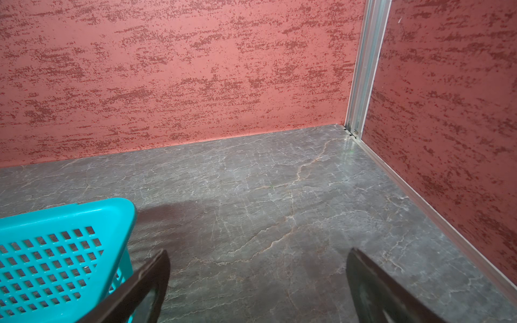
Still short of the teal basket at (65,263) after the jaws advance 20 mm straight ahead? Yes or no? Yes
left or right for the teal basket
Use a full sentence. Relative to the end effector, the teal basket falls on the left.
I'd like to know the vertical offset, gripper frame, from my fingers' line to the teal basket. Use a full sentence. In the wrist camera image, the vertical offset of the teal basket from the gripper's pointing line is 76 mm down.
